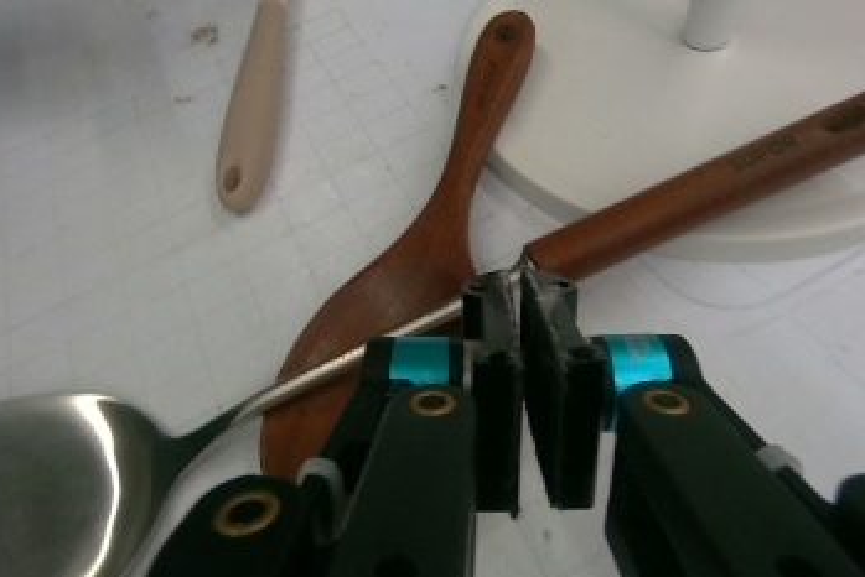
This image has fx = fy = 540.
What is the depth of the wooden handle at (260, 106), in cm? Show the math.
Physical size ≈ 2.2 cm
Edge pixels: (230, 101), (279, 110)
Size in the image = sqrt((279 - 230)^2 + (110 - 101)^2) = 50 px
Distance = focal length * physical size / size in the image = 540 * 2.2 / 50 = 23.8 cm
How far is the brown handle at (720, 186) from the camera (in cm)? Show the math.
Physical size ≈ 1.6 cm
Edge pixels: (708, 161), (731, 210)
Size in the image = sqrt((731 - 708)^2 + (210 - 161)^2) = 54 px
Distance = focal length * physical size / size in the image = 540 * 1.6 / 54 = 16.0 cm
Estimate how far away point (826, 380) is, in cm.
15.7
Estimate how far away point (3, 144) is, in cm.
28.1
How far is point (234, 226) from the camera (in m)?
0.225
